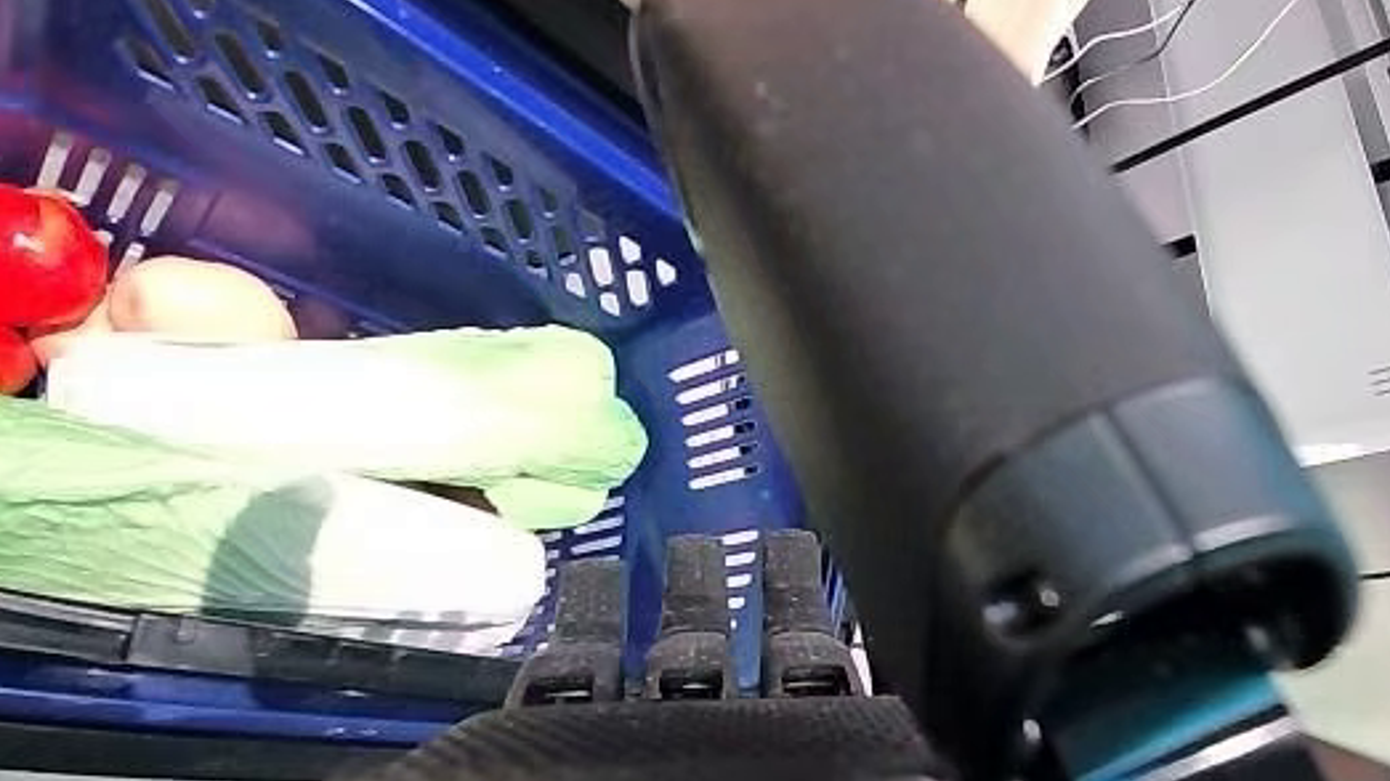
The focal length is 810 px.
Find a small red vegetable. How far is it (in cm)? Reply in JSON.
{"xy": [11, 253], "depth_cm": 39.6}
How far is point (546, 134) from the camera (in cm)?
40.5
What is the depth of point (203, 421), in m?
0.42
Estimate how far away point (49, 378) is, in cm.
39.6
